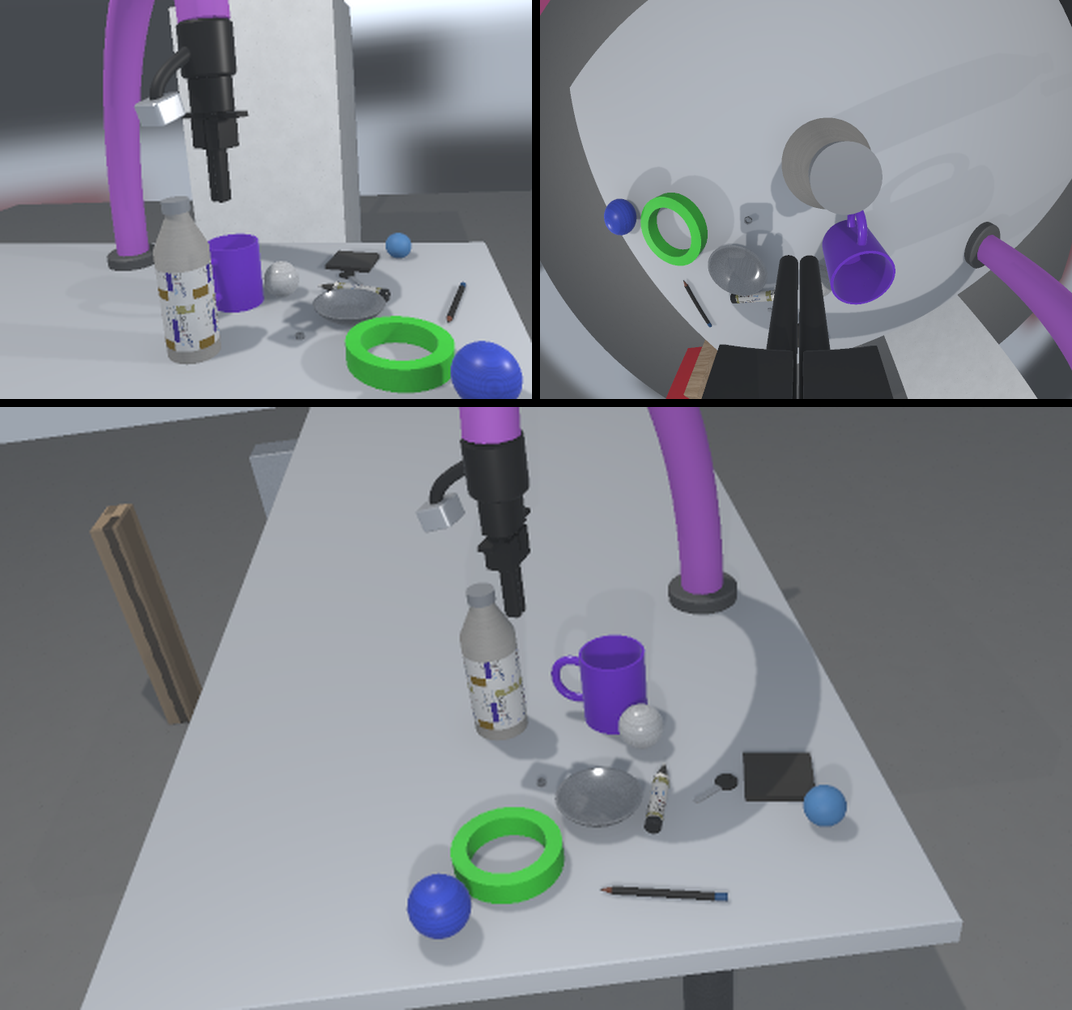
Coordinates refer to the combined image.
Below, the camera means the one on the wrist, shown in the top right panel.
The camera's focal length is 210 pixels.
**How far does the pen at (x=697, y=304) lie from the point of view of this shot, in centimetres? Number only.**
30.6

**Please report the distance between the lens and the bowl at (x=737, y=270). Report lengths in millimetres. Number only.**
289

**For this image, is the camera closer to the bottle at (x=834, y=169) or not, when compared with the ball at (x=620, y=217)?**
Yes.

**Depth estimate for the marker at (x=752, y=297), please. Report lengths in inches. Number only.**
11.4

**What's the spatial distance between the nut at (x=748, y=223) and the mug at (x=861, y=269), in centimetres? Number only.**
16.5

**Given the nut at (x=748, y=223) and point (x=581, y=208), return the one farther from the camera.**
point (x=581, y=208)

